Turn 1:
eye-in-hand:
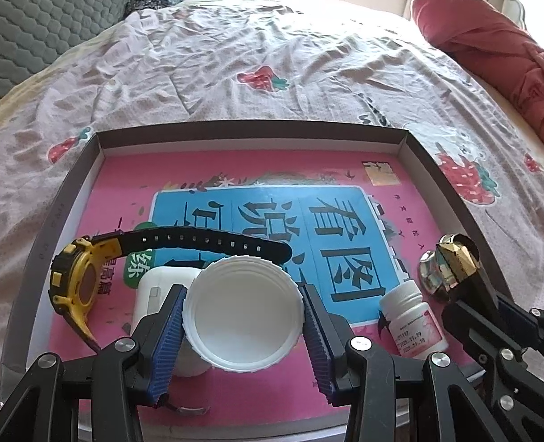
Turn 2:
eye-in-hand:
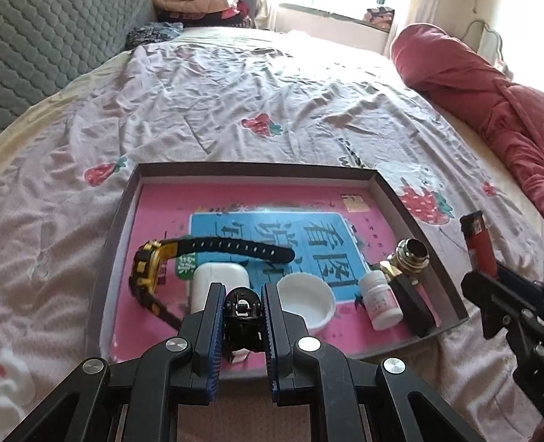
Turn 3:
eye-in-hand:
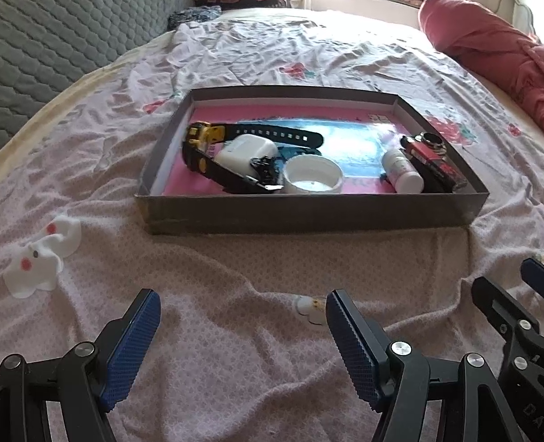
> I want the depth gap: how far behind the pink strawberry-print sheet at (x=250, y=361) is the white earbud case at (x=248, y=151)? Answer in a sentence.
The white earbud case at (x=248, y=151) sits deeper in the scene than the pink strawberry-print sheet at (x=250, y=361), by 91 millimeters.
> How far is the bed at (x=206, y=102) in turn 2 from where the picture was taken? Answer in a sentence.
Measured from the camera, the bed at (x=206, y=102) in turn 2 is 464 millimeters away.
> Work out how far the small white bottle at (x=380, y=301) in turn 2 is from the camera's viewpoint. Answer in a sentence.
The distance between the lens and the small white bottle at (x=380, y=301) in turn 2 is 202 millimeters.
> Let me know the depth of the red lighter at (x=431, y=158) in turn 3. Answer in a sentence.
The depth of the red lighter at (x=431, y=158) in turn 3 is 218 millimeters.
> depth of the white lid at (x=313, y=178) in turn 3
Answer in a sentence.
The white lid at (x=313, y=178) in turn 3 lies at roughly 221 millimeters from the camera.
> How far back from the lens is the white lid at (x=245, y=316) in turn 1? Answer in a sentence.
The camera's distance to the white lid at (x=245, y=316) in turn 1 comes out to 109 millimeters.
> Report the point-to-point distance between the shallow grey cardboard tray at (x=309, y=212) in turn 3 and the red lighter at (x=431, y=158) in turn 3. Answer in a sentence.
Measured point to point, the shallow grey cardboard tray at (x=309, y=212) in turn 3 and the red lighter at (x=431, y=158) in turn 3 are 135 millimeters apart.
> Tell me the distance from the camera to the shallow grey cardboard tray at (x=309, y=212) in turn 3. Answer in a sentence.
Measured from the camera, the shallow grey cardboard tray at (x=309, y=212) in turn 3 is 192 millimeters away.
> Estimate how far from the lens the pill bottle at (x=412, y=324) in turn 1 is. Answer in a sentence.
The pill bottle at (x=412, y=324) in turn 1 lies at roughly 124 millimeters from the camera.
